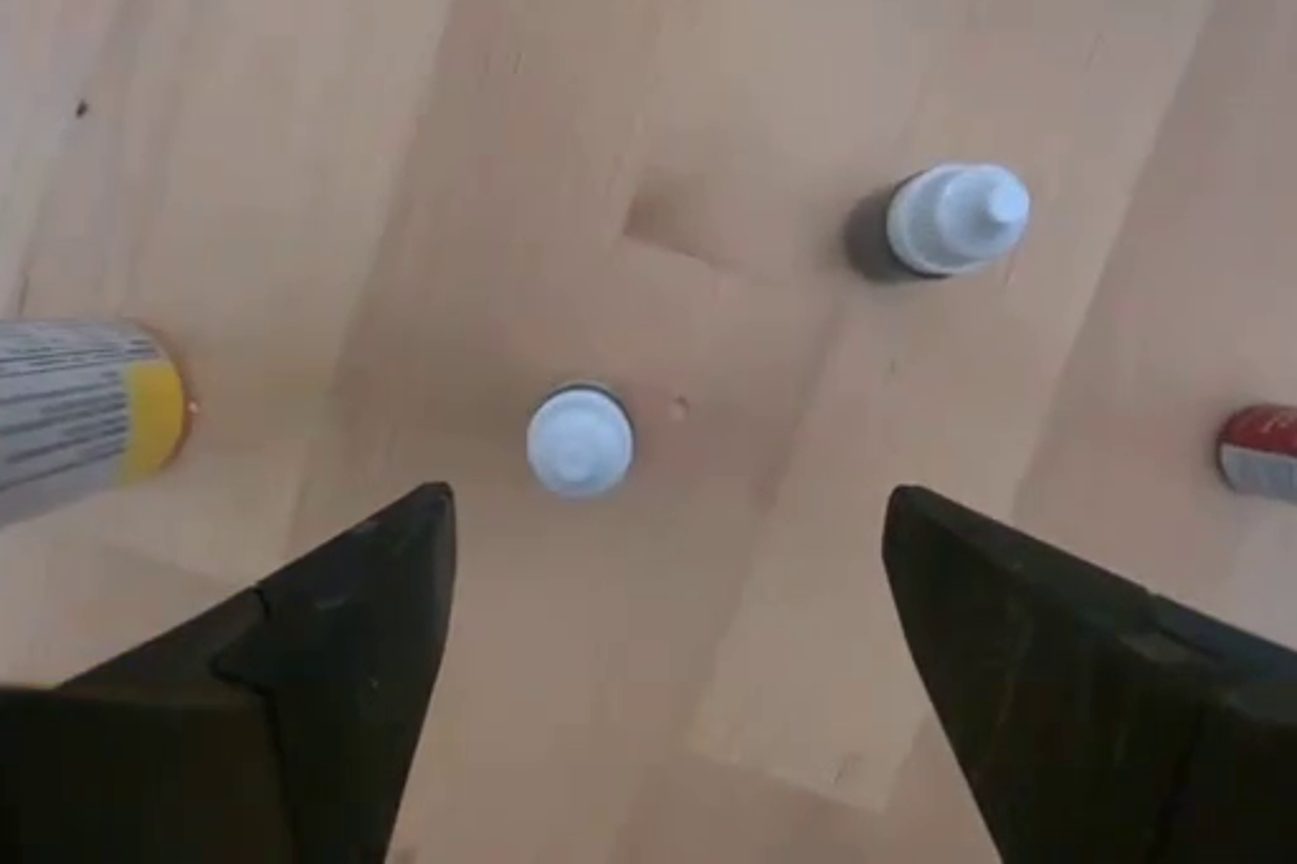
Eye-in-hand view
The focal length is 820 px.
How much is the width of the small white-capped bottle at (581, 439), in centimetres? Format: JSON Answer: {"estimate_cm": 1.7}
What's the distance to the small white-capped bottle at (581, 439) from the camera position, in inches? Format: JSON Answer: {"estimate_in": 5.0}
